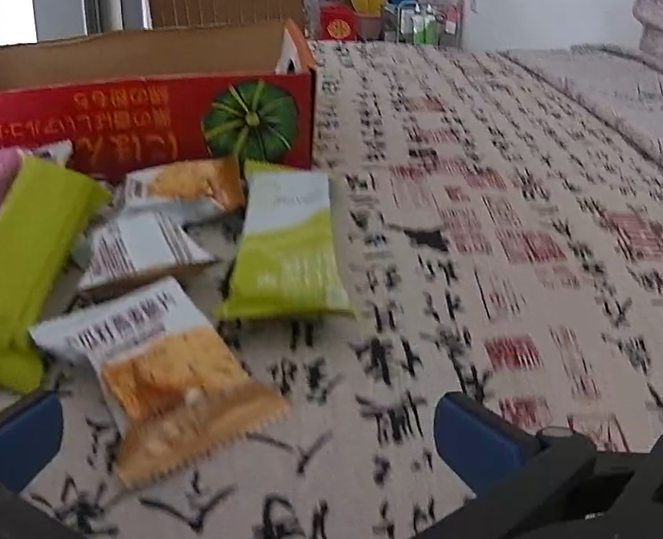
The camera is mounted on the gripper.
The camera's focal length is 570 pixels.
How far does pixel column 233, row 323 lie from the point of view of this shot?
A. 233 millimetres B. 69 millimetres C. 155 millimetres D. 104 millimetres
A
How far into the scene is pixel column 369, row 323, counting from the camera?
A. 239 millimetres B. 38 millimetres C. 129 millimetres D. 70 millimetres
A
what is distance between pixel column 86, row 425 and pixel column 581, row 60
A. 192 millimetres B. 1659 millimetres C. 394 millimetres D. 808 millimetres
D
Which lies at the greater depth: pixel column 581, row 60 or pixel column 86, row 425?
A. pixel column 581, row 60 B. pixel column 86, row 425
A
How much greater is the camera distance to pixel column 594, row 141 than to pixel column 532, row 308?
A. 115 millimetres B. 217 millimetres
B
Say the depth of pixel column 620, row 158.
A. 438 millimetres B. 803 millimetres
A
